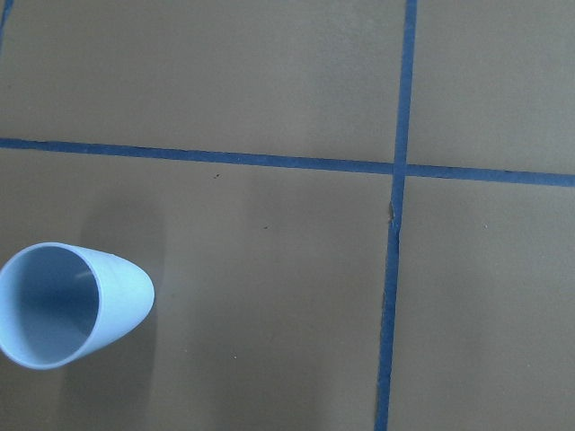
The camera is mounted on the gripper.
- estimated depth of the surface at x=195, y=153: 375 millimeters
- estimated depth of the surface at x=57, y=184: 385 millimeters
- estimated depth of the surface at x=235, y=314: 351 millimeters
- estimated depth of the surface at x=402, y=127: 359 millimeters
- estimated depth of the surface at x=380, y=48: 371 millimeters
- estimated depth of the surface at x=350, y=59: 373 millimeters
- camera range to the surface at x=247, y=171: 368 millimeters
